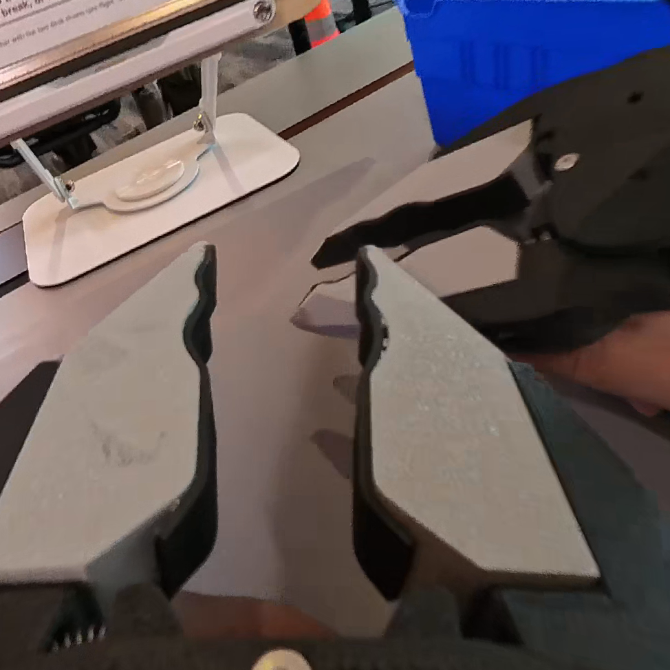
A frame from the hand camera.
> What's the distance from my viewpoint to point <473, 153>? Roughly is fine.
19 centimetres
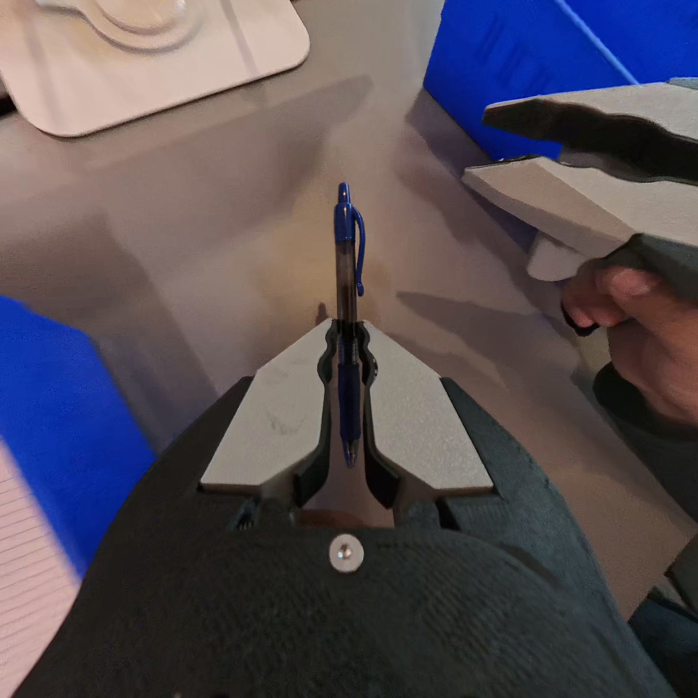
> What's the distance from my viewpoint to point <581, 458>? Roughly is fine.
24 centimetres
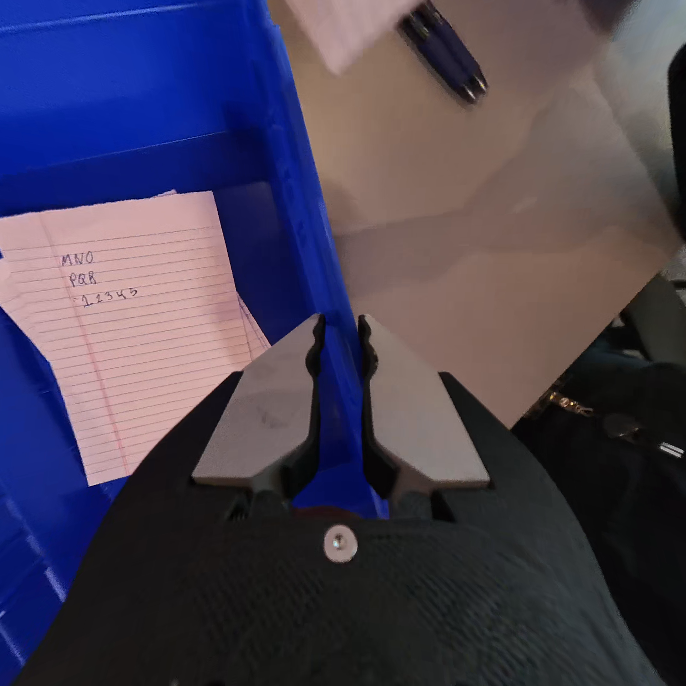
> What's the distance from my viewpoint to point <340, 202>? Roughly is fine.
21 centimetres
